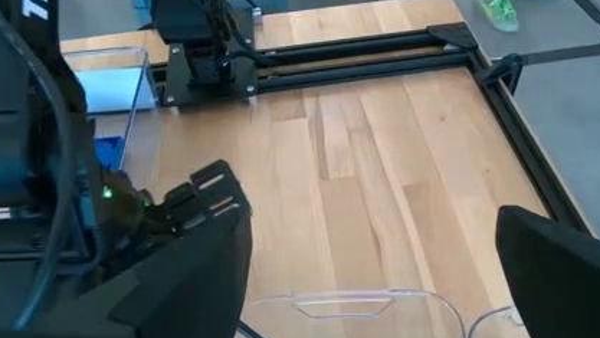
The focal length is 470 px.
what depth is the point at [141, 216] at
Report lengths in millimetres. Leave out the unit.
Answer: 327
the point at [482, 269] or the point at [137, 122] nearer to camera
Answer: point at [482, 269]
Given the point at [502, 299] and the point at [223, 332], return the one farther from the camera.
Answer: point at [502, 299]
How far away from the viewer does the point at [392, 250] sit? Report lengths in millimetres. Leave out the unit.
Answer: 481
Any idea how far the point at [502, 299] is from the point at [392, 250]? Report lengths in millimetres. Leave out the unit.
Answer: 115
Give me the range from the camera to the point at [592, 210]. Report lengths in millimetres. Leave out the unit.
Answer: 1419
